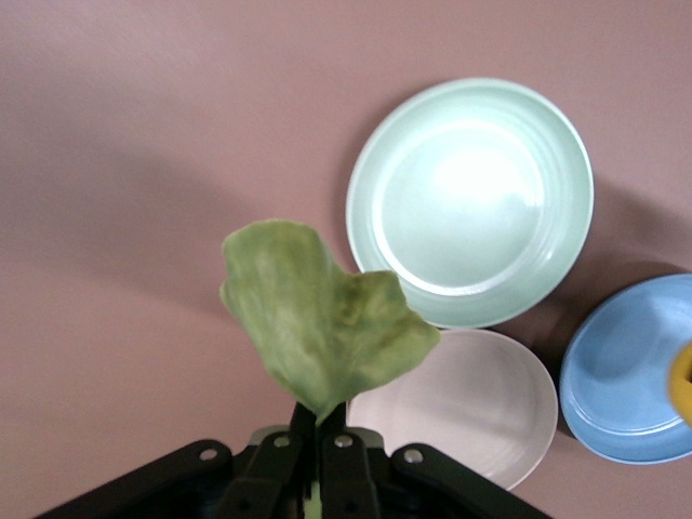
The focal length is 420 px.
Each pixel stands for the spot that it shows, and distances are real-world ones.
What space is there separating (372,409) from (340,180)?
20.6cm

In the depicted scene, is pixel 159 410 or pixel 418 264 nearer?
pixel 418 264

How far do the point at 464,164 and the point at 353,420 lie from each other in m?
0.24

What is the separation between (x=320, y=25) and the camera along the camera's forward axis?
1.020 feet

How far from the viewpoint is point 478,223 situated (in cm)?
34.8

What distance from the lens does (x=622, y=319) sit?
0.37 m

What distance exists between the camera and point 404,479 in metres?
0.10

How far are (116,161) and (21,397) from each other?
239mm

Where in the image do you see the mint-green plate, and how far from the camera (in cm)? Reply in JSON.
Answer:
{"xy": [471, 200], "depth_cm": 34.3}

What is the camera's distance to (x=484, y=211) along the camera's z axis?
346 mm

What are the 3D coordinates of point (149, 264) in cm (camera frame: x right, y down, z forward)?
(-16.9, 0.0, 35.3)

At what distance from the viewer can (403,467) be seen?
10.6 centimetres

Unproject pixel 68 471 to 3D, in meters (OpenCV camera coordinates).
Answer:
(-0.272, 0.201, 0.403)

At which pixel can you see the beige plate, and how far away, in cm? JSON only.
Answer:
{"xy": [477, 404], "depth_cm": 40.1}

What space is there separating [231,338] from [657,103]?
41.0cm

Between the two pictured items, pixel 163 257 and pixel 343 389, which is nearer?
pixel 343 389

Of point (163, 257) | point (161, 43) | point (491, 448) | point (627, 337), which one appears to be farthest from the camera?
point (491, 448)

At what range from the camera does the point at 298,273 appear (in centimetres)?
14.1

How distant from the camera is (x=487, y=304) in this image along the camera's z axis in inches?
14.11
